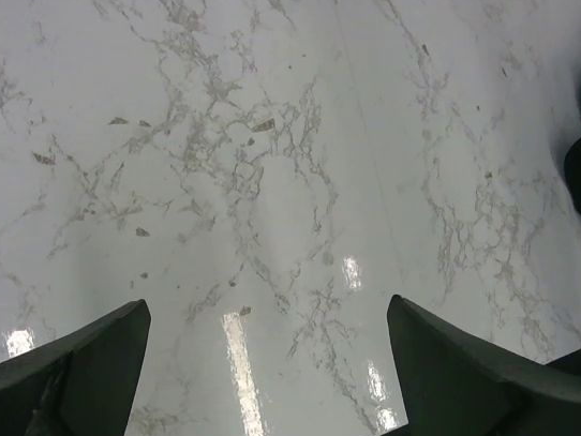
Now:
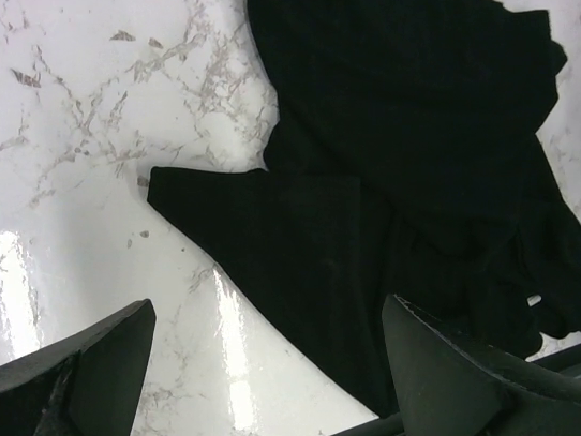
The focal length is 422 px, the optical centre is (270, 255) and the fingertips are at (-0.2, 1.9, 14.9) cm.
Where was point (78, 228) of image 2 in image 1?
[88, 274]
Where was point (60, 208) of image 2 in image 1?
[72, 258]
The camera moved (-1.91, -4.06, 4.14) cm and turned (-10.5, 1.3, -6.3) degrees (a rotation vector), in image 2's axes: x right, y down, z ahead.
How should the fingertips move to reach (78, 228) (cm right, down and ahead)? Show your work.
Match in image 1: (88, 274)
Lens distortion: small
With the camera's turn undone = (88, 274) rotated by (10.5, -1.3, 6.3) degrees = (77, 175)
Parallax in y = 175 − 228 = -53 px
Pixels from centre = 175 − 255 = -80 px
Depth = (focal length × move down − pixels from centre × move ahead) / parallax = (422 × (-4.06) − (-80) × 4.14) / (-53) = (-1713.32 − (-331.2)) / (-53) = -1382.12 / (-53) = 26.1 cm
Right of the camera = (x − centre x) × depth / focal length = (78 − 270) × 26.1 / 422 = -11.9 cm
Down from the camera = (y − centre y) × depth / focal length = (228 − 255) × 26.1 / 422 = -1.7 cm
Offset = (right, down, depth) − fingertips = (-11.9, -1.7, 26.1) − (-0.2, 1.9, 14.9) = (-11.7, -3.6, 11.2) cm
Between the fingers? no
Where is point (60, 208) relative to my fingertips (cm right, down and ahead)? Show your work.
Match in image 1: (72, 258)
Lens distortion: small
With the camera's turn undone = (72, 258) rotated by (10.5, -1.3, 6.3) degrees = (61, 156)
Parallax in y = 156 − 208 = -52 px
Pixels from centre = 156 − 255 = -99 px
Depth = (focal length × move down − pixels from centre × move ahead) / parallax = (422 × (-4.06) − (-99) × 4.14) / (-52) = (-1713.32 − (-409.86)) / (-52) = -1303.46 / (-52) = 25.1 cm
Right of the camera ≈ -12.7 cm
Down from the camera ≈ -2.8 cm
Offset = (right, down, depth) − fingertips = (-12.7, -2.8, 25.1) − (-0.2, 1.9, 14.9) = (-12.5, -4.7, 10.2) cm
Between the fingers? no
